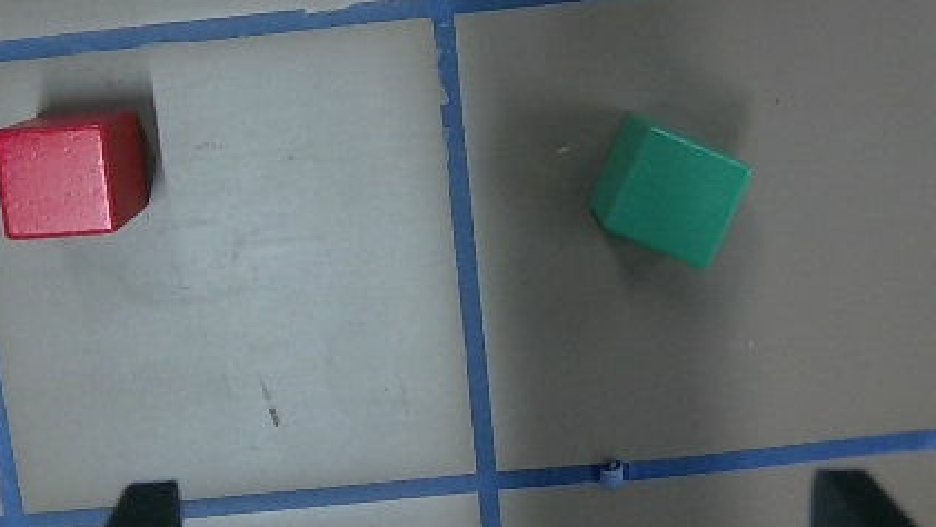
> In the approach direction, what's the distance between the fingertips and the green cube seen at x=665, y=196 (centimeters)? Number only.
28.2
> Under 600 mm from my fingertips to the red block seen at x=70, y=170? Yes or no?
yes
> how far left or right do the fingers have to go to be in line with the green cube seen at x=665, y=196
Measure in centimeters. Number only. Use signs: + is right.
9.8
